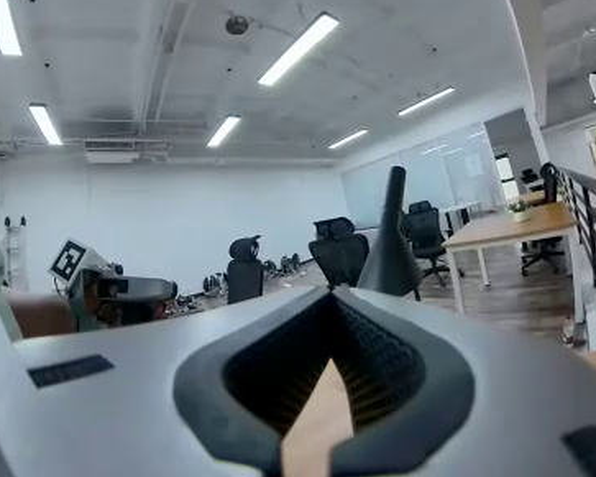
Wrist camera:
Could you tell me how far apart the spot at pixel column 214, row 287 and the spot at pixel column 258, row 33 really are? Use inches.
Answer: 181.6 inches
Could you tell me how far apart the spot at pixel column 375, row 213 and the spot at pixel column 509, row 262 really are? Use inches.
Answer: 139.7 inches
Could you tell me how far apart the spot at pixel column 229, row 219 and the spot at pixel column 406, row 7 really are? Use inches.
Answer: 209.2 inches
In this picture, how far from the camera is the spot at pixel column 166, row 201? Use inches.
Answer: 198.8 inches
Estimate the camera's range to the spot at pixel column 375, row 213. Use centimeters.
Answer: 591.2 centimeters
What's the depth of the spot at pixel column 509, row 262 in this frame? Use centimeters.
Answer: 262.9 centimeters
